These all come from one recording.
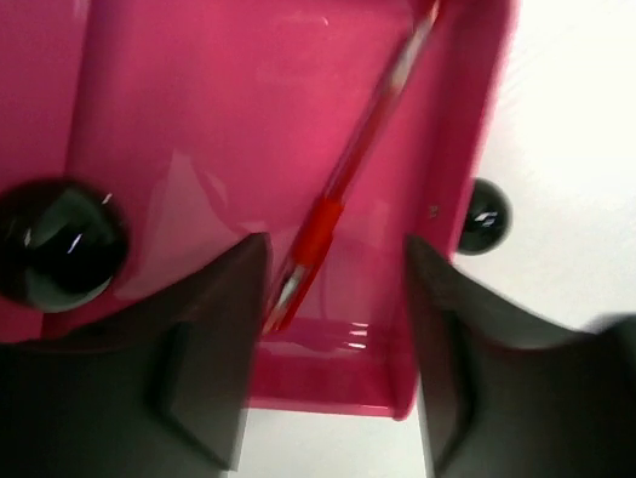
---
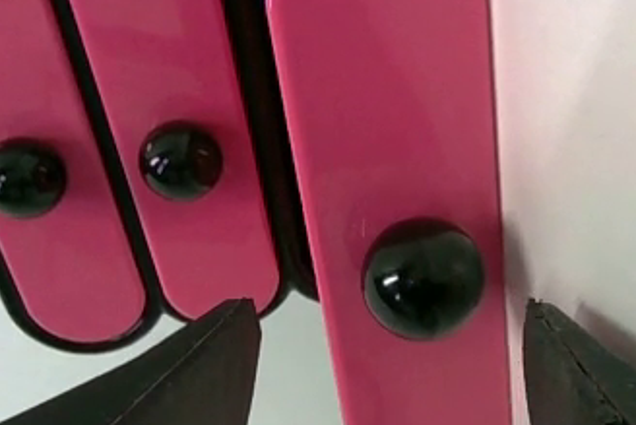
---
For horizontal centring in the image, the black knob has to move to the left.
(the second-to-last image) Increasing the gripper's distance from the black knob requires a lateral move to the right.
